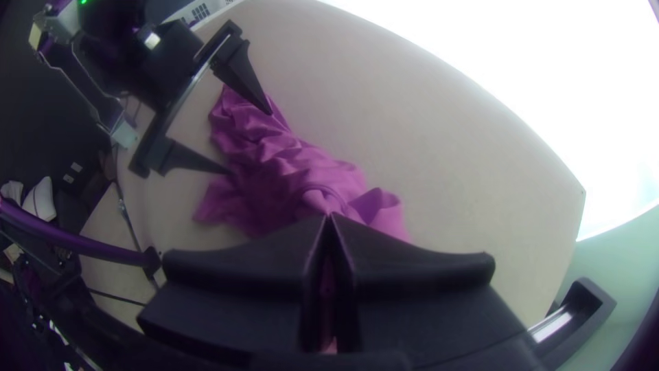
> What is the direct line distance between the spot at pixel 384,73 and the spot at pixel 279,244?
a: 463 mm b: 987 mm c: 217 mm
a
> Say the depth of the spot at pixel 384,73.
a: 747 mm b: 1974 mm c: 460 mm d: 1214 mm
c
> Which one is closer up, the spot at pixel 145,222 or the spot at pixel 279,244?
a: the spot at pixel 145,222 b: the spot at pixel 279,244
b
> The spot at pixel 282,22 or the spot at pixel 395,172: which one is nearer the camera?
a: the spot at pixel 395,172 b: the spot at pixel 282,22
a
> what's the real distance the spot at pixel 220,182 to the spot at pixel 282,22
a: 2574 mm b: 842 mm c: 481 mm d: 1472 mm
c
